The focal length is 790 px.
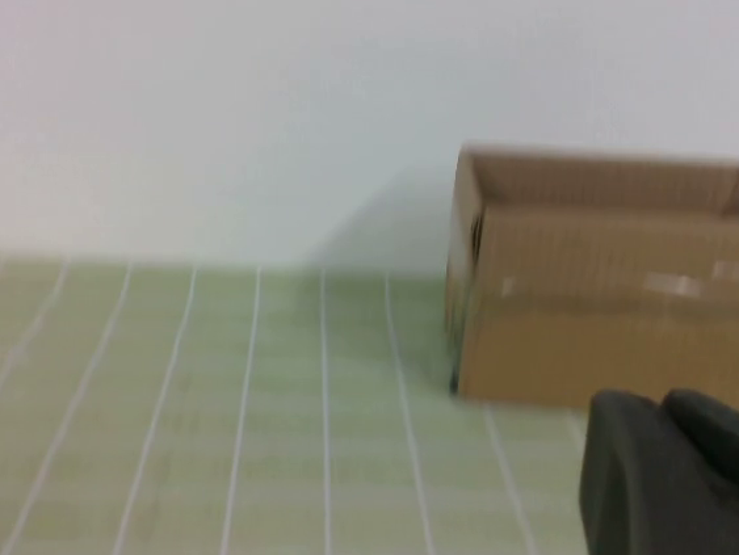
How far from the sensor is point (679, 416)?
0.101 m

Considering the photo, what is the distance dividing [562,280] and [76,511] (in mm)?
280

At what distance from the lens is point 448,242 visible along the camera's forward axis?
0.625m

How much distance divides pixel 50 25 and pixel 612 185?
15.34 inches

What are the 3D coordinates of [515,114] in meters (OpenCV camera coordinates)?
(0.103, -0.115, 0.569)

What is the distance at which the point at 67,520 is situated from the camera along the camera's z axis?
0.388m

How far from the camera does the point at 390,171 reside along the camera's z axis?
0.594m

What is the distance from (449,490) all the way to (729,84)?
1.129 ft

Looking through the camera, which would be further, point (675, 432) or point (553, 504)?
point (553, 504)

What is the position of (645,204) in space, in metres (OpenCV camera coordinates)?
(0.179, -0.048, 0.528)

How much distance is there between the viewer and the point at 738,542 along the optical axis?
7.0cm

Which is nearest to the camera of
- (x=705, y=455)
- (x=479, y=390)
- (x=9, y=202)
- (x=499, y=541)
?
(x=705, y=455)

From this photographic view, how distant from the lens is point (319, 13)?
53.5 cm

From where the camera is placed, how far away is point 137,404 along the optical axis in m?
0.473

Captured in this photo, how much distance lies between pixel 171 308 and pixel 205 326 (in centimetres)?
3.6

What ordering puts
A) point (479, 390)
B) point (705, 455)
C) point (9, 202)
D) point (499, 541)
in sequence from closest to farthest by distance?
point (705, 455) < point (499, 541) < point (479, 390) < point (9, 202)

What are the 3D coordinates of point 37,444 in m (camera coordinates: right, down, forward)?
(-0.183, 0.092, 0.436)

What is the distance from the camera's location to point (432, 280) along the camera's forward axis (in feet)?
2.092

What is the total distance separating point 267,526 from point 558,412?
197mm

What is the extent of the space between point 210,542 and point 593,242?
0.248 meters

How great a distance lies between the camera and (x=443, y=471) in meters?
0.436

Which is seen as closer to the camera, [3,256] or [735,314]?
[735,314]

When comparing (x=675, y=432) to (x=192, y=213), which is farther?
(x=192, y=213)
